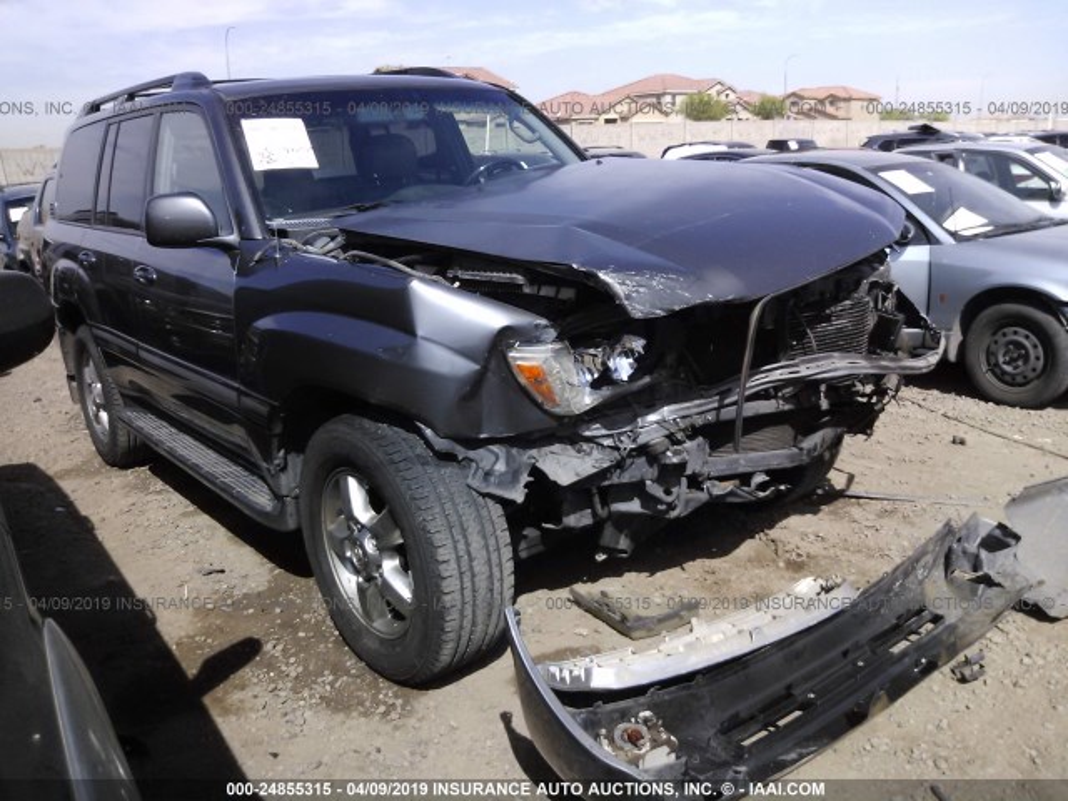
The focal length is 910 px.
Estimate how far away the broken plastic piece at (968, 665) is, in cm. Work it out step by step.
Edge pixels: (950, 671), (985, 658)
Actual size ≈ 12.4 cm
Size in pixels = √((985 - 950)² + (671 - 658)²) = 37 px
Depth = focal length · actual size / size in pixels = 910 · 12.4 / 37 = 305.0 cm
